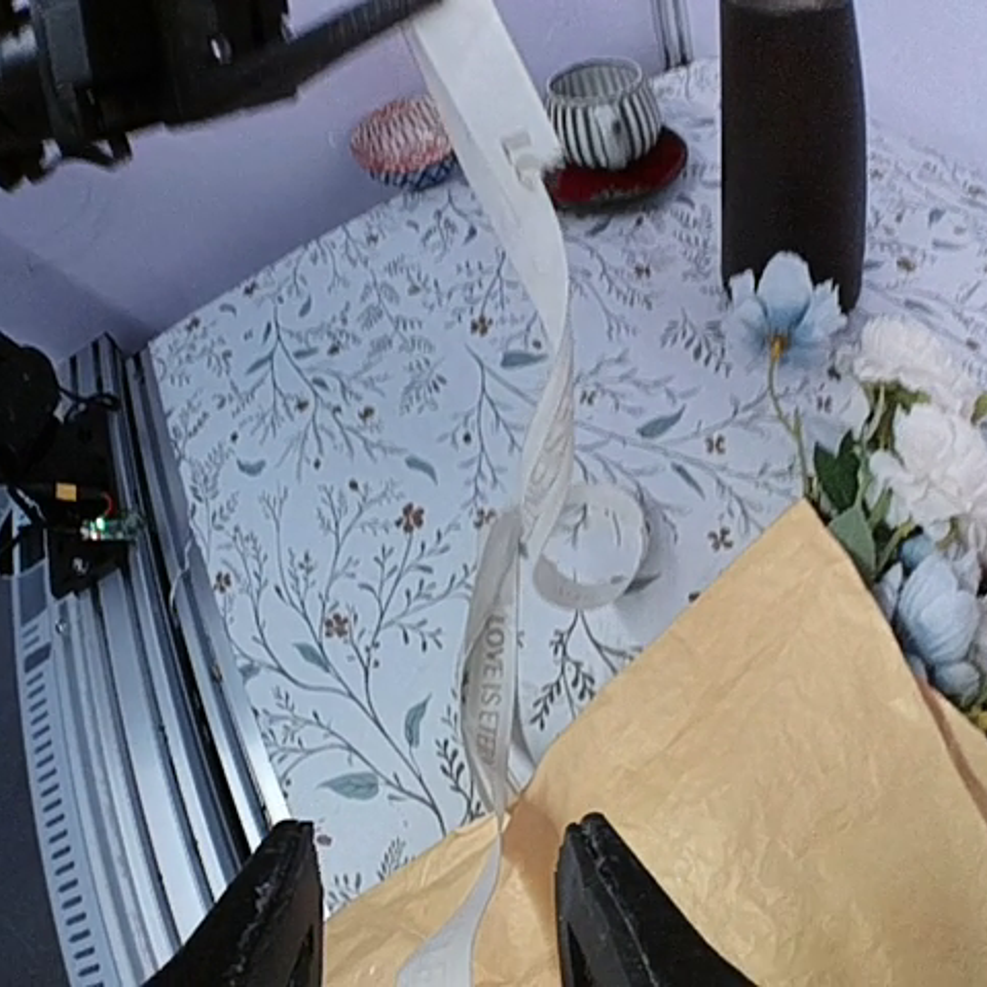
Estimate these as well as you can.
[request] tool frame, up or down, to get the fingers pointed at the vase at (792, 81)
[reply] up
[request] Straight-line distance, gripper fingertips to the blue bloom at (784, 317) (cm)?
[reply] 30.8cm
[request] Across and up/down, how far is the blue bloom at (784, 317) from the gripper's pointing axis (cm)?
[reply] 17.5cm to the right, 3.2cm up
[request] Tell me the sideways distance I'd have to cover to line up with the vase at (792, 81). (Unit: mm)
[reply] 182mm to the right
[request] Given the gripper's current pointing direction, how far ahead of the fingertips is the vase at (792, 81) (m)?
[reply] 0.274m
